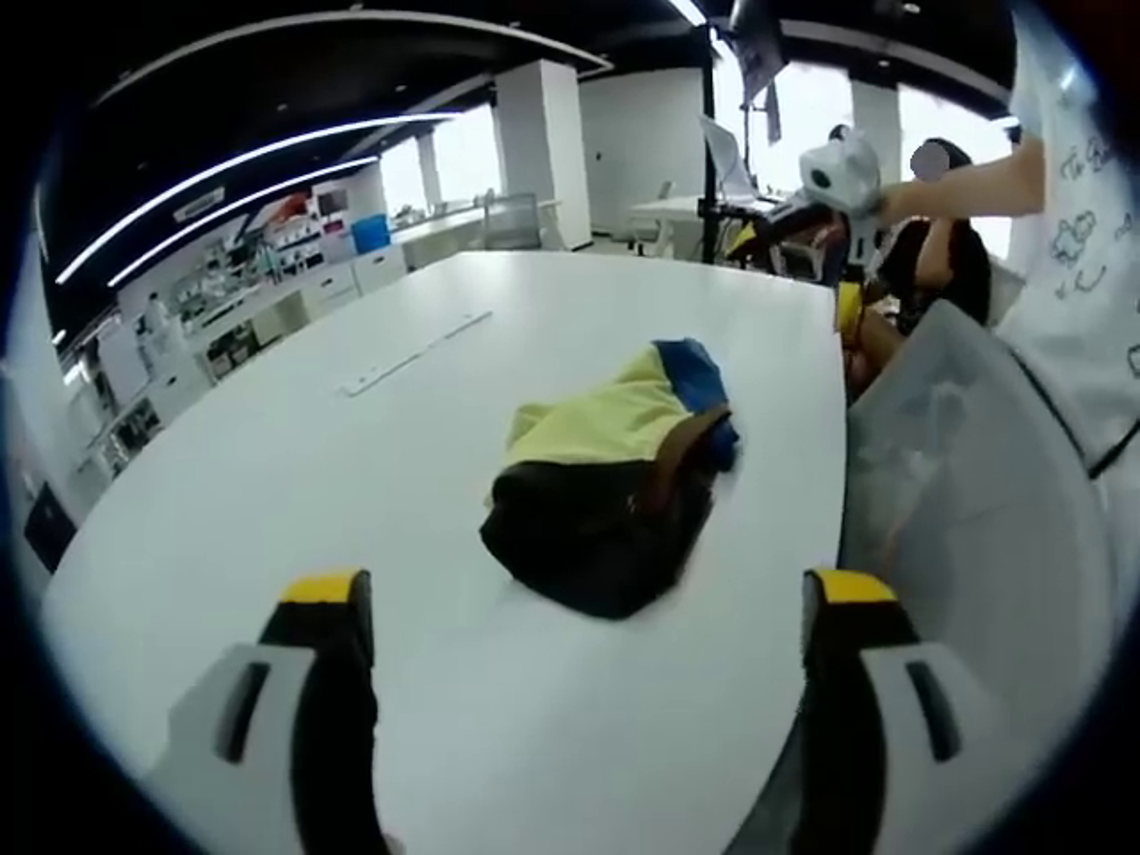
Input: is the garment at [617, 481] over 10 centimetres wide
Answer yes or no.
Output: Yes
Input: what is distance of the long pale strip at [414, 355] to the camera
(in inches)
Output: 21 inches
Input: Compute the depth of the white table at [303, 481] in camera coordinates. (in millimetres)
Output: 325 millimetres
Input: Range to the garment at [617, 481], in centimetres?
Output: 23 centimetres
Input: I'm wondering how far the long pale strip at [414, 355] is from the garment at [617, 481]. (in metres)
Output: 0.44 metres
